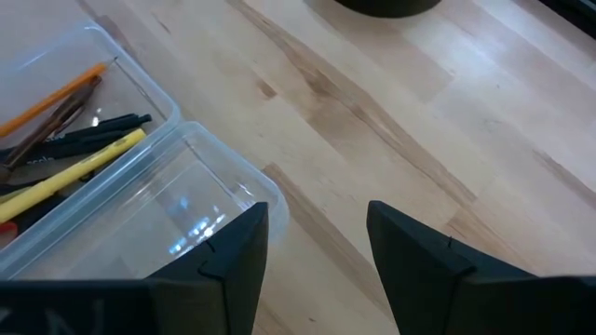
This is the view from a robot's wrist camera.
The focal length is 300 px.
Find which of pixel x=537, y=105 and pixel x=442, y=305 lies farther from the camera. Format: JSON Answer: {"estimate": "pixel x=537, y=105"}
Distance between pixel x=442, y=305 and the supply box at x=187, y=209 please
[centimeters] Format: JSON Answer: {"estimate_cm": 20.2}
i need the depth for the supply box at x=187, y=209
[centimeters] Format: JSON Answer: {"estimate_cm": 23.0}
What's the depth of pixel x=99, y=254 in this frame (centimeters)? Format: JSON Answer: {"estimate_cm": 21.7}
